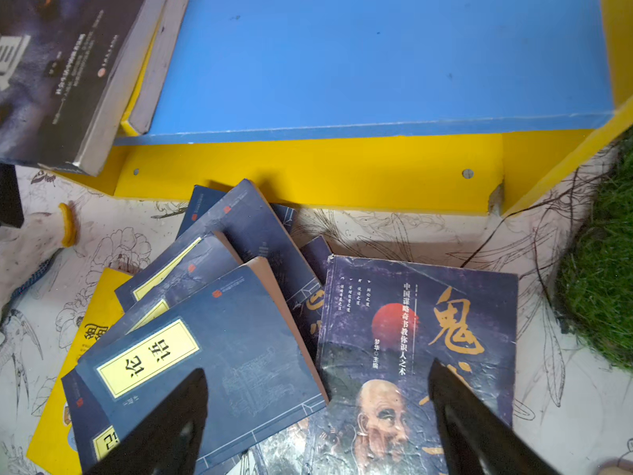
<question>Panning which way, right or left, would be sensible if you want the artificial grass centred in the shot? Answer in JSON.</question>
<answer>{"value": "right"}</answer>
<question>Would a gripper entering from the right border of the photo reach the artificial grass sooner than one entering from the left border? Answer in JSON.</question>
<answer>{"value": "yes"}</answer>
